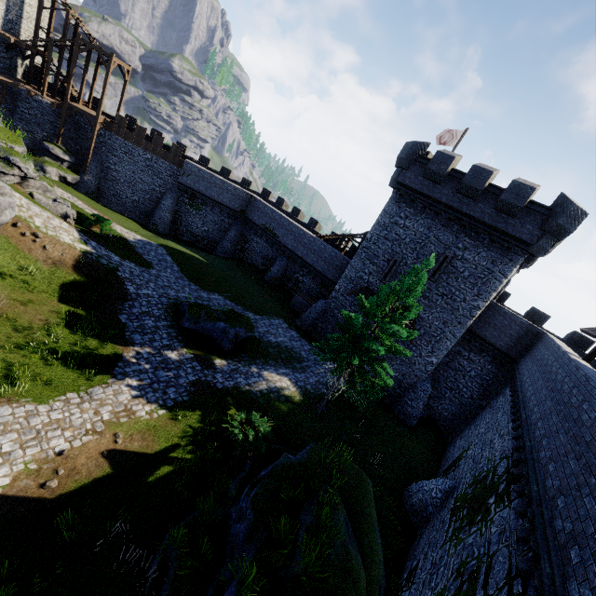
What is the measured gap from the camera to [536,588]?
210 inches

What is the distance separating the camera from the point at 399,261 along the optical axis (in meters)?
22.4

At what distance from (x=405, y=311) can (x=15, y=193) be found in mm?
21657

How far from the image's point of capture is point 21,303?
13594 mm

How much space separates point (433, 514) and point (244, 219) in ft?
108

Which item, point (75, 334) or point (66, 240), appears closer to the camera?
point (75, 334)

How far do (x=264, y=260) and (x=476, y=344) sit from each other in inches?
901

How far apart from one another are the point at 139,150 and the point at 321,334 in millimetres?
28592

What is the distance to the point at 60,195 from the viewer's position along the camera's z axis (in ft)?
84.2

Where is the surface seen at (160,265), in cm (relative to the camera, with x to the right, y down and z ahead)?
(-1079, -252, 2341)

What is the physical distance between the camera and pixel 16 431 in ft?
31.4

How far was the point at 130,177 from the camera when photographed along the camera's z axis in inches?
1340

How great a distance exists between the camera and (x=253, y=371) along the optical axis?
18047 millimetres

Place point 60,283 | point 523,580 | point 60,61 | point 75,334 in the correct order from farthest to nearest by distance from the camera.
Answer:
point 60,61, point 60,283, point 75,334, point 523,580

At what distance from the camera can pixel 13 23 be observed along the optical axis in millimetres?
29062

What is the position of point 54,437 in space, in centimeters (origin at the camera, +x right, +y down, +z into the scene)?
(-818, 468, 1001)

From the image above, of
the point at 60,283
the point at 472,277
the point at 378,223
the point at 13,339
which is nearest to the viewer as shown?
the point at 13,339

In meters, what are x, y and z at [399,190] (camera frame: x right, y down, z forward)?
(7.68, -8.10, 22.45)

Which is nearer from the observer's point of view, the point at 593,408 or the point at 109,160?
the point at 593,408

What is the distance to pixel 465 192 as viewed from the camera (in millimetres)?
19328

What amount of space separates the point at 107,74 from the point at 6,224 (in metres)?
23.8

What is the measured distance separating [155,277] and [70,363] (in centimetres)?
924

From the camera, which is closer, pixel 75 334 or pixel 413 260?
pixel 75 334
